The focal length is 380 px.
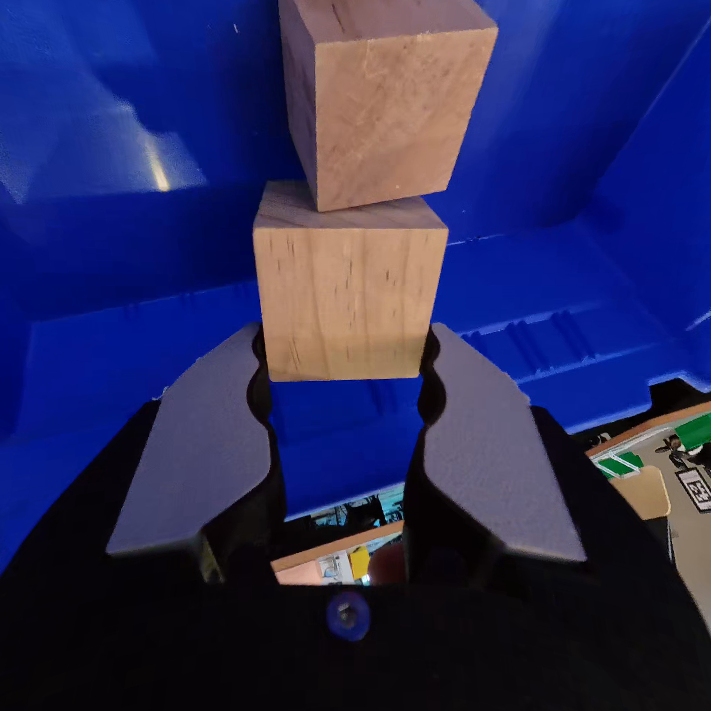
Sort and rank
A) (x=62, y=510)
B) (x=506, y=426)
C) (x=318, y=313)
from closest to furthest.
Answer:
(x=62, y=510)
(x=506, y=426)
(x=318, y=313)

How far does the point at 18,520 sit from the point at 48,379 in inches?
2.01

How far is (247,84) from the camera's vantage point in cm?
10.6

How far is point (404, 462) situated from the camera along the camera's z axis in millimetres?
141

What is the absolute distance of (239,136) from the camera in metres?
0.118

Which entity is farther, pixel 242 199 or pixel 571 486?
pixel 242 199

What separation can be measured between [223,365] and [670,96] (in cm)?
19.6

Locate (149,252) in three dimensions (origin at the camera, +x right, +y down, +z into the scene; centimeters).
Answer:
(-7.9, -3.9, 14.2)

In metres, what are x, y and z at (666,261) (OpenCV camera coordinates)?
(0.136, -0.041, 0.169)

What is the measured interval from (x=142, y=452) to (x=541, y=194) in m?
0.195

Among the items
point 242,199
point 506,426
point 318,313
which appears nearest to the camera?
point 506,426

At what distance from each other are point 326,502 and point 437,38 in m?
0.130

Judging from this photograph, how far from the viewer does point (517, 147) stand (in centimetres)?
15.5

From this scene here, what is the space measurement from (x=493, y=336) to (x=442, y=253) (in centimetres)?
7.8

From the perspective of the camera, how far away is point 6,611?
51mm

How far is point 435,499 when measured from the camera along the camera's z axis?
0.070m

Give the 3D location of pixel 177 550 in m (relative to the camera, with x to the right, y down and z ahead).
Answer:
(-0.029, 0.031, 0.059)

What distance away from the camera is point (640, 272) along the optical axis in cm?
18.0

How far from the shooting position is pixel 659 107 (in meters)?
0.155

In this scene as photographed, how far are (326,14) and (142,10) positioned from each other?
0.158 ft

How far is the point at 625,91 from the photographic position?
148 millimetres

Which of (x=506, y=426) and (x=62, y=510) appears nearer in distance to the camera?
(x=62, y=510)
